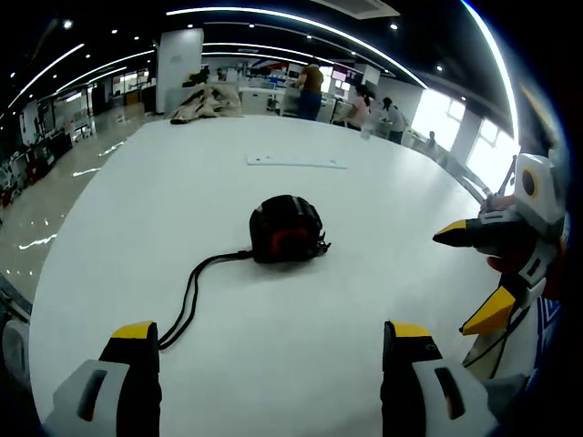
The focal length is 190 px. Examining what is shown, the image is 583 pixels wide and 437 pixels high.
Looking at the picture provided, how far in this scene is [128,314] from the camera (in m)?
0.16

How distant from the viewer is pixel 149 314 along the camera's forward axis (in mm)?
173

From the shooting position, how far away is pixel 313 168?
48.9 cm

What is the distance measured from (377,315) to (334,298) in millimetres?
68

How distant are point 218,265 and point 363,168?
550 millimetres

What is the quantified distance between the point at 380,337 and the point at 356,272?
0.340 ft

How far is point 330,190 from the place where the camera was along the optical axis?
0.42 m

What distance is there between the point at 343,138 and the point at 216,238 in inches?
32.28

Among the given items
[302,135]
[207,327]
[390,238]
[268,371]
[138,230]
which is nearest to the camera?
[268,371]

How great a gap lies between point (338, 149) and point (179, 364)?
0.75 meters

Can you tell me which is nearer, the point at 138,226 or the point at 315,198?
the point at 138,226

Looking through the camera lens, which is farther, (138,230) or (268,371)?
(138,230)

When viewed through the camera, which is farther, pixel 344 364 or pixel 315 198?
pixel 315 198

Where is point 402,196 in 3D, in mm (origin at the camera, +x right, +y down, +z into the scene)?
(371, -104, 498)

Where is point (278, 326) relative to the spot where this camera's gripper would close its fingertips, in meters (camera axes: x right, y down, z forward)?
(-0.005, 0.048, 0.082)

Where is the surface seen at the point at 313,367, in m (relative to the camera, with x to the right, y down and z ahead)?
(0.036, 0.146, 0.168)

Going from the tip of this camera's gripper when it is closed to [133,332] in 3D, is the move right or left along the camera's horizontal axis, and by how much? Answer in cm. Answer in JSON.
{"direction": "left", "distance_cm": 7.8}

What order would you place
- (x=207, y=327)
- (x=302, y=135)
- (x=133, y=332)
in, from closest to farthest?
(x=133, y=332), (x=207, y=327), (x=302, y=135)

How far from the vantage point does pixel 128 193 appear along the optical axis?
310 millimetres

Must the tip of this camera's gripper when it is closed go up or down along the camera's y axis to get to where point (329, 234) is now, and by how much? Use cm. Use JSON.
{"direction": "up", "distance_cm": 5.2}

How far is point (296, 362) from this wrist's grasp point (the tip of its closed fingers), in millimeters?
99

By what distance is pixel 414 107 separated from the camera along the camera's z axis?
3.50 metres

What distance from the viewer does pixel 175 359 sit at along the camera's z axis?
14.7cm

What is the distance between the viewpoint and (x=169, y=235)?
0.26m

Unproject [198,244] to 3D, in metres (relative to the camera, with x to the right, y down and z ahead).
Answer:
(-0.116, 0.020, 0.258)

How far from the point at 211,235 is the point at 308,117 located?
9.675 feet

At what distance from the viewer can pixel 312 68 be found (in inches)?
79.14
